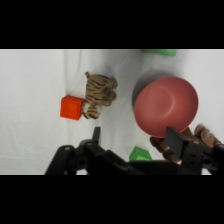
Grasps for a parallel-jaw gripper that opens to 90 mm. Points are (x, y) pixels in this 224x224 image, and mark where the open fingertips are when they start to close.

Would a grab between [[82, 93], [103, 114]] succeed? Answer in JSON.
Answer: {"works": true}

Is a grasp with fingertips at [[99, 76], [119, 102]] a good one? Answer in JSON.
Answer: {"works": false, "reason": "off_balance"}

